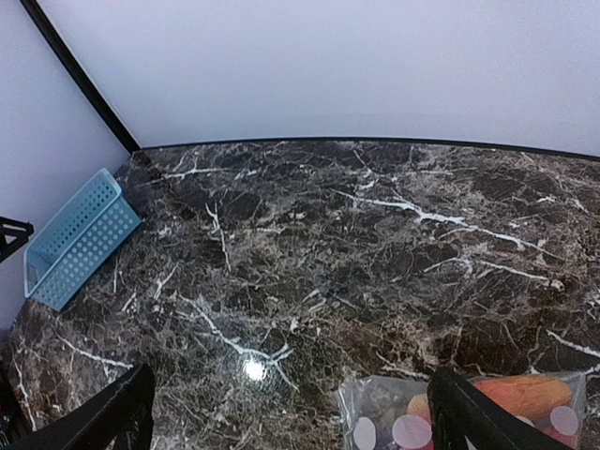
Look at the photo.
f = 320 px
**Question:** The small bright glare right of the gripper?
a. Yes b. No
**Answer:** b

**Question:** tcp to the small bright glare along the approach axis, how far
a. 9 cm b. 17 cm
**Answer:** b

